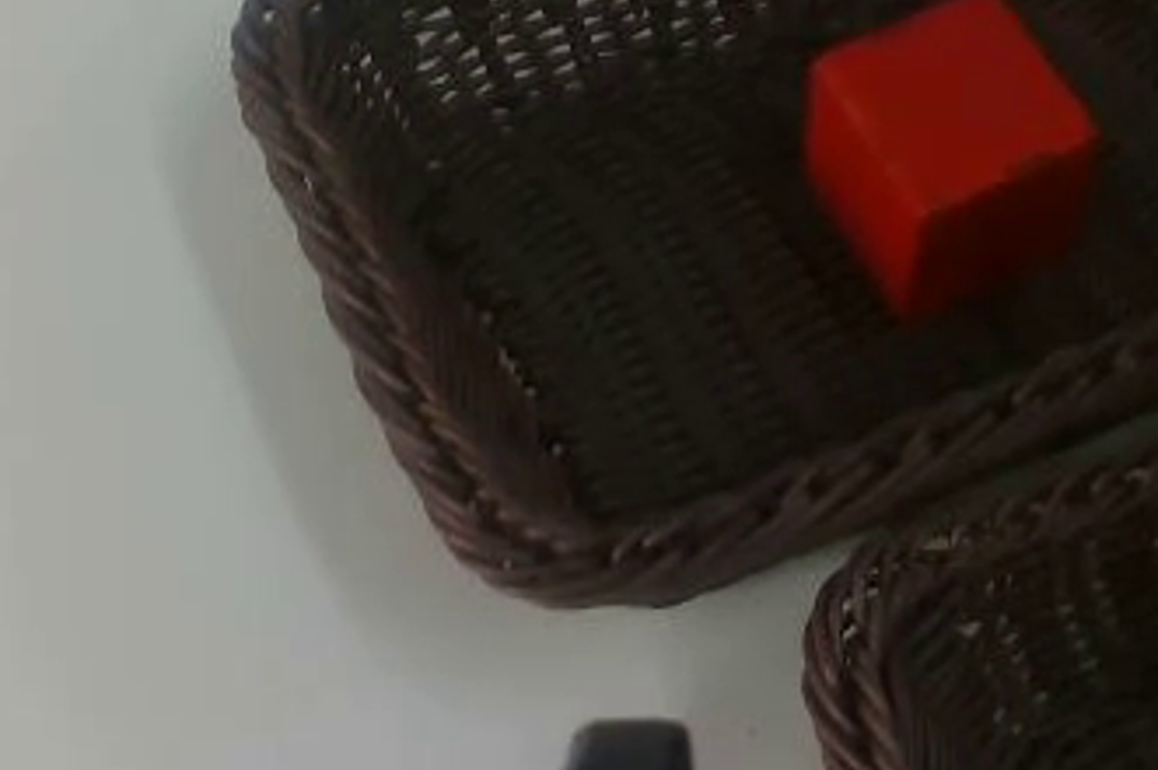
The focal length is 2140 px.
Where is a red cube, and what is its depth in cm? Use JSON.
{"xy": [949, 141], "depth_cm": 48.2}
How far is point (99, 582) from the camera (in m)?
0.496
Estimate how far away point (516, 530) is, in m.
0.423
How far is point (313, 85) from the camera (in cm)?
49.6
